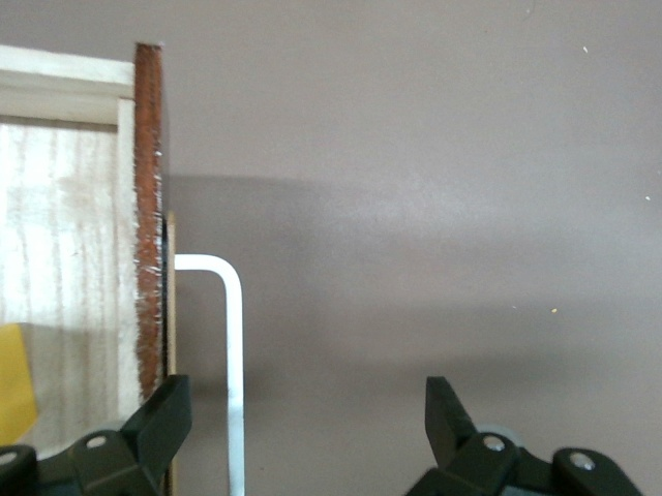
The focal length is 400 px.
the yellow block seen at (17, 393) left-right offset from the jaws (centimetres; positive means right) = -14
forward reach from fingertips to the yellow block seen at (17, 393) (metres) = 0.02
